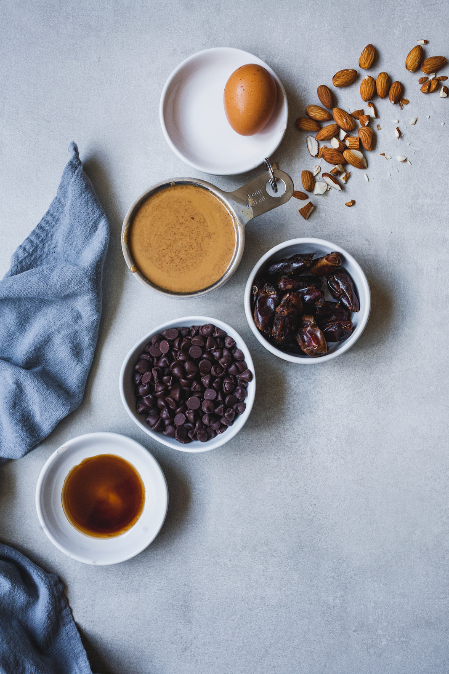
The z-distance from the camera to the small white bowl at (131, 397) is 0.438 m.
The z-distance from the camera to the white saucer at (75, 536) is 0.453 m.
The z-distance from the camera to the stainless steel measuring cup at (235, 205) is 0.432 m.
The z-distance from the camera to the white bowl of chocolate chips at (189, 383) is 0.435 m.
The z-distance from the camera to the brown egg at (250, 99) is 0.418 m.
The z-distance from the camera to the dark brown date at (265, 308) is 0.421 m.
